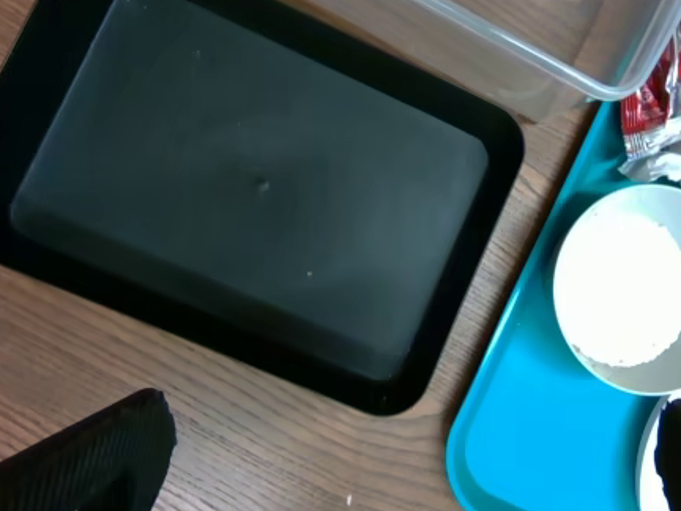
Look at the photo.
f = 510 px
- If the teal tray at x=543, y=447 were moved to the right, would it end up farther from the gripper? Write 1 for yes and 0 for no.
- 1
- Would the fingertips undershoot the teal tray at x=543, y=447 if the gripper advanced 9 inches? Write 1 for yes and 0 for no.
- 0
